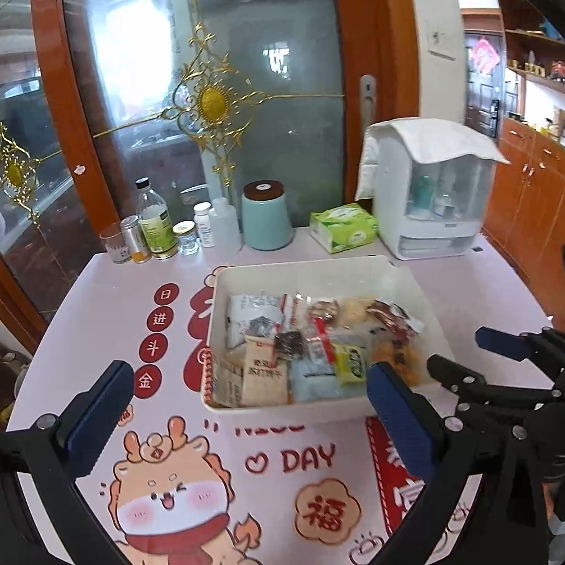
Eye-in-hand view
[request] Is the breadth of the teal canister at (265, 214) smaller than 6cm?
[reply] No
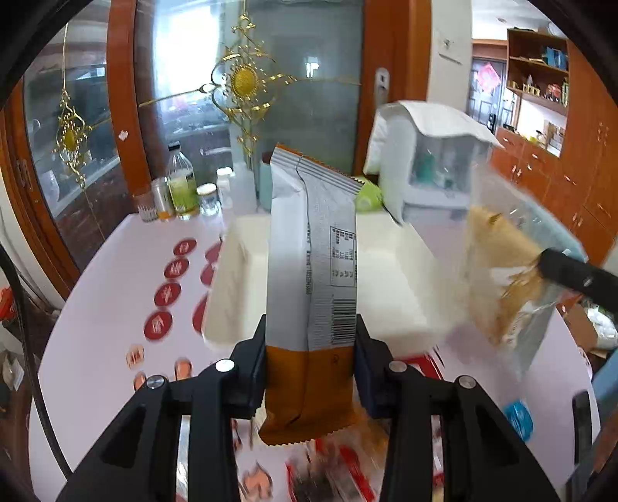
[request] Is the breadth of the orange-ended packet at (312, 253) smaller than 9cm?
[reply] Yes
